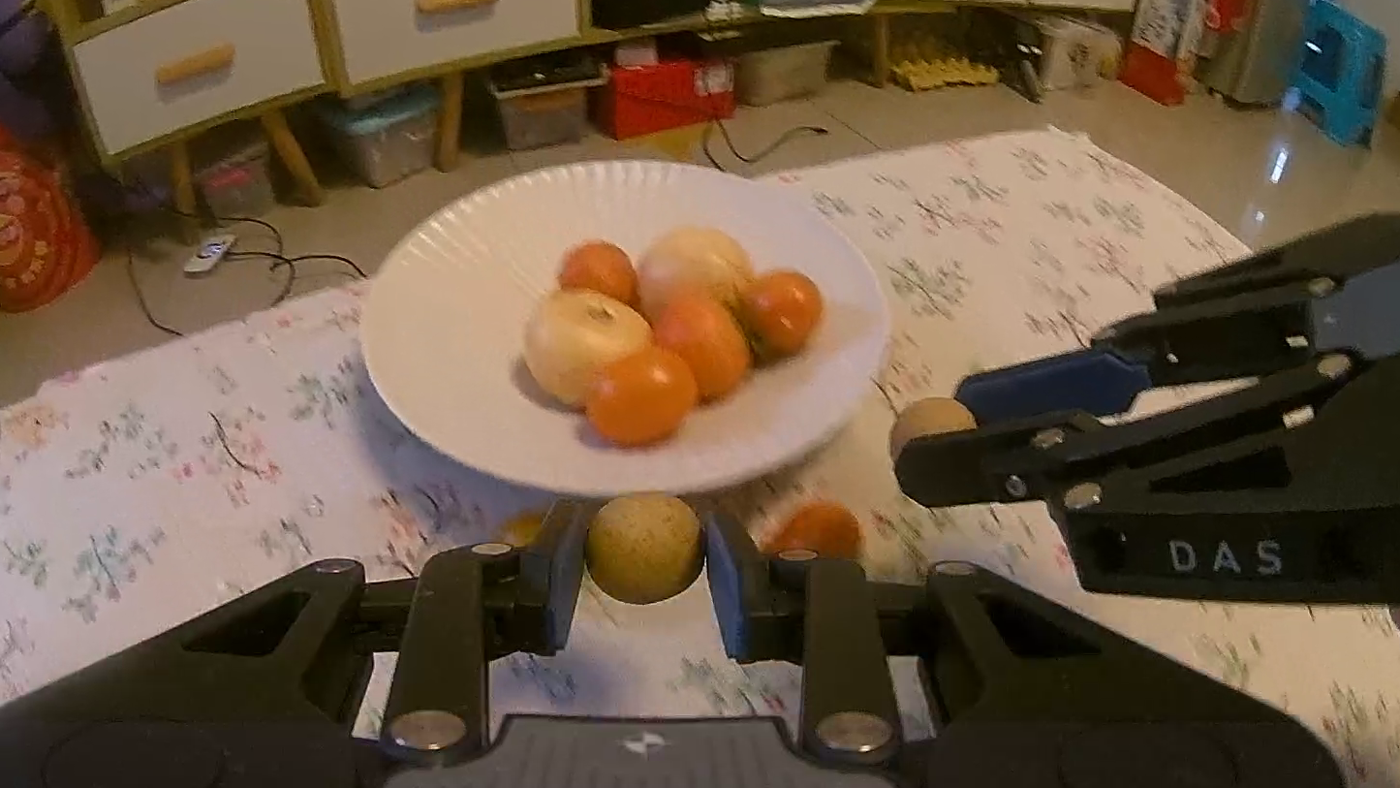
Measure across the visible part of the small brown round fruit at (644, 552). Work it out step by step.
Physical size: about 2.3 cm
Edges: (644, 495), (644, 605)
Size in pixels = 605 - 495 = 110 px
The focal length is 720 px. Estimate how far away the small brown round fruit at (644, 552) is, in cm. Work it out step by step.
Depth = focal length * physical size / size in pixels = 720 * 2.3 / 110 = 15.1 cm
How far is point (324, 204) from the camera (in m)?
1.063
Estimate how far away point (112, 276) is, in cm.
94.6
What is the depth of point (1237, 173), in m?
1.208
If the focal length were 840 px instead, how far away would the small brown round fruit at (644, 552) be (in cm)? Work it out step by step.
Depth = focal length * physical size / size in pixels = 840 * 2.3 / 110 = 17.6 cm
